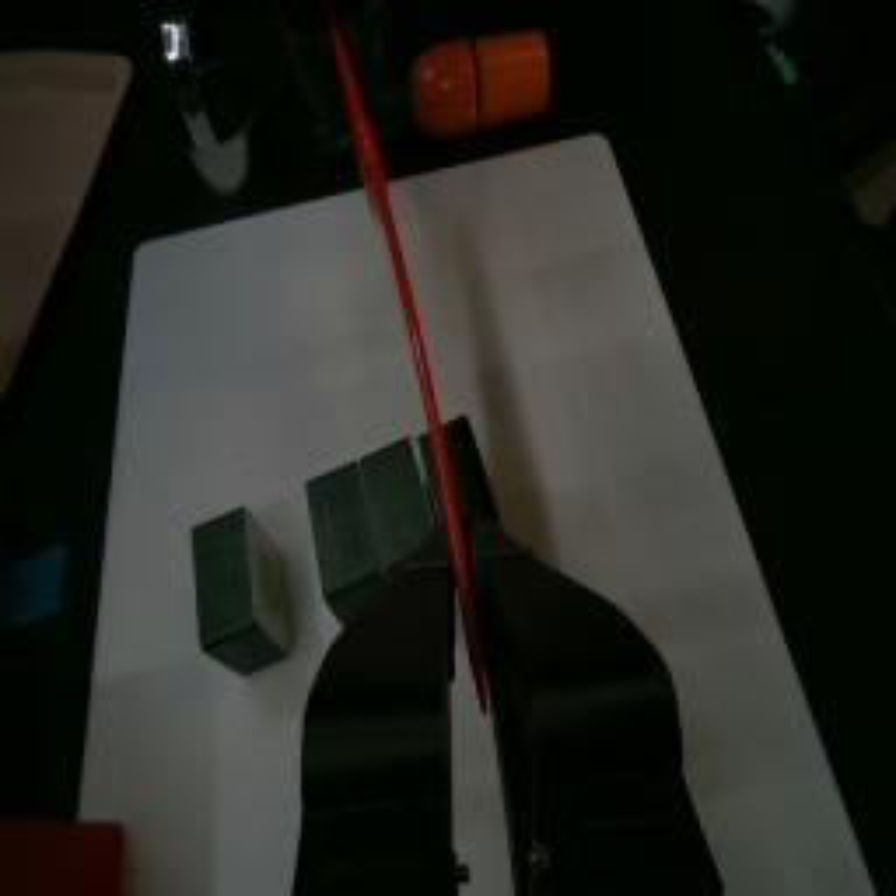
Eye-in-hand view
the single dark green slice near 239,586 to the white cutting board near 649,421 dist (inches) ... 6
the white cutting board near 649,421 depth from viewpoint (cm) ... 21
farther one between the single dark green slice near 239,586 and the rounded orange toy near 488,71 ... rounded orange toy
